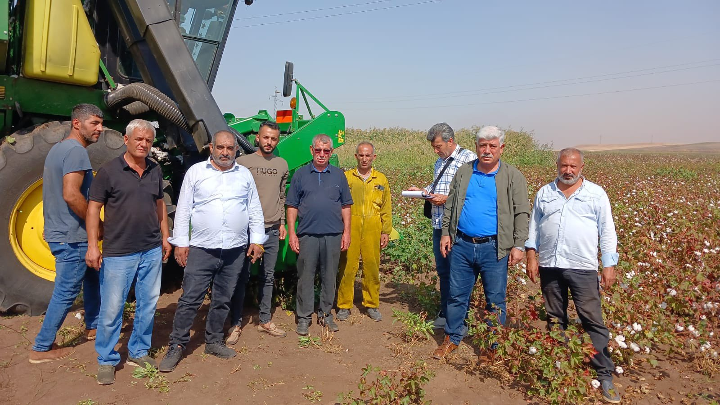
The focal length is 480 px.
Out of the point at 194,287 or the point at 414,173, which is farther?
the point at 414,173

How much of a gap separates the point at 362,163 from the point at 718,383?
125 inches

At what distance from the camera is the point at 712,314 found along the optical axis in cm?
416

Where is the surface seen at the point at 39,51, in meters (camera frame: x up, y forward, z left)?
(1.34, 4.27, 2.83)

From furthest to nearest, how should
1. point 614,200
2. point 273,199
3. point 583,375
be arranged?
point 614,200 > point 273,199 > point 583,375

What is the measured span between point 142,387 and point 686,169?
59.7 ft

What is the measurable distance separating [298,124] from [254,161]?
6.43ft

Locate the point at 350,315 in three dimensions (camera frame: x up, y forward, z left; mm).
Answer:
(-1088, 4656, 93)

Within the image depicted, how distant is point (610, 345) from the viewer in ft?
11.7

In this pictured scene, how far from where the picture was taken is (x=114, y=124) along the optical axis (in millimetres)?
5051

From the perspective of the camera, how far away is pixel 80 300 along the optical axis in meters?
4.60

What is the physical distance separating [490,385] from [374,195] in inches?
75.2

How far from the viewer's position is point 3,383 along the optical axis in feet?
10.4

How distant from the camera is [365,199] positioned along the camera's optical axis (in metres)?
4.47

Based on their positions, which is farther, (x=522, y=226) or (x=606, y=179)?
(x=606, y=179)

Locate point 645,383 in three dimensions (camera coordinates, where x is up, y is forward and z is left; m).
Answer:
(-1.29, 3.43, -2.03)

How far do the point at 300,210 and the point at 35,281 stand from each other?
239 cm

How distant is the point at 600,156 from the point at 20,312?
37.0m

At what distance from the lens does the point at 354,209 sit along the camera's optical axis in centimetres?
450

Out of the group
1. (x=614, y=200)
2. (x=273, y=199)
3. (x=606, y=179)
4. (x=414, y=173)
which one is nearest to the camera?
(x=273, y=199)

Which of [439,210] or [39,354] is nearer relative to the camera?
[39,354]

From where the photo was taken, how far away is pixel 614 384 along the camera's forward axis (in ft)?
10.9

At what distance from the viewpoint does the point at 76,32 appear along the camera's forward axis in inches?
174
